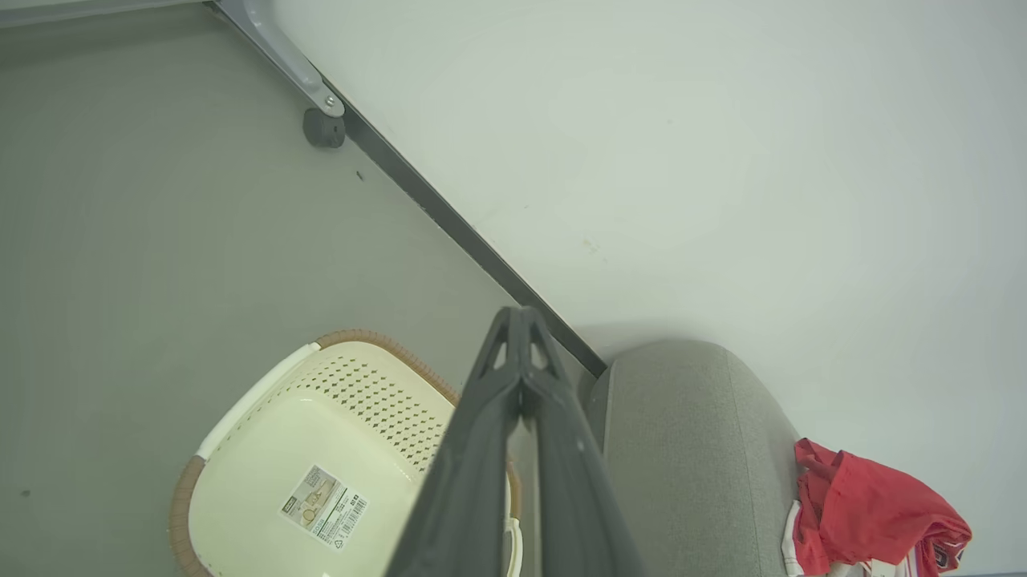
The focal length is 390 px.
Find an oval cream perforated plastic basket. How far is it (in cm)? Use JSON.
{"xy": [305, 471], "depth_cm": 44.6}
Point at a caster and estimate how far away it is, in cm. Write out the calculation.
Pixel: (322, 127)
Endpoints: (302, 128), (344, 128)
Size in the image = 344 − 302 = 42 px
Real size ≈ 6.4 cm
Depth = focal length × real size / size in the image = 390 × 6.4 / 42 = 59.4 cm
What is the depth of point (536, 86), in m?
0.562
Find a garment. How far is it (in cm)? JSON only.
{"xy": [868, 515], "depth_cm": 48.9}
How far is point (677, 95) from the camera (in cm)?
52.9
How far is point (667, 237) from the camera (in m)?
0.669
